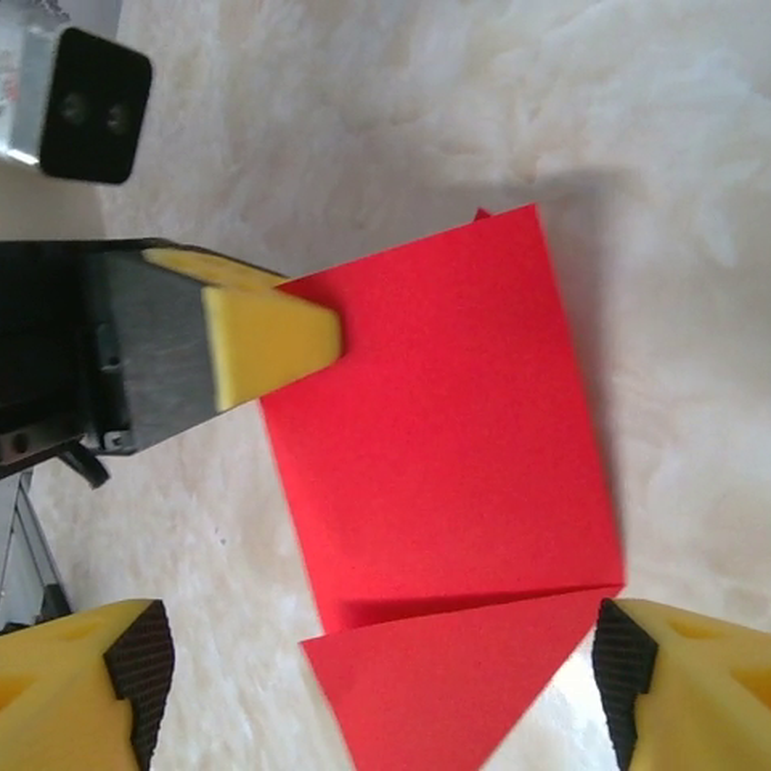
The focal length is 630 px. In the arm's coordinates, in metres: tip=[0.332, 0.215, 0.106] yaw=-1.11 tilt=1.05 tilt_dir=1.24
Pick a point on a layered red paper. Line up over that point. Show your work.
Layered red paper: at (439, 465)
Spot straight below the gripper: (682, 590)
Error right in the image ≈ -0.053 m
Error up in the image ≈ 0.032 m
Image right, in the arm's axes = (cos(yaw), sin(yaw)) = (cos(-1.11), sin(-1.11)) = (0.445, -0.896)
Image up, in the arm's axes = (-sin(yaw), cos(yaw)) = (0.896, 0.445)
Move = error right × image right + error up × image up = -0.053 × (0.445, -0.896) + 0.032 × (0.896, 0.445) = (0.005, 0.062) m
Target = tip + move = (0.332, 0.215) + (0.005, 0.062) = (0.337, 0.277) m
Distance to move = √(0.005² + 0.062²) = 0.062 m
Lined up before moving (within 0.02 m)? 0.062 ≥ 0.02, so no
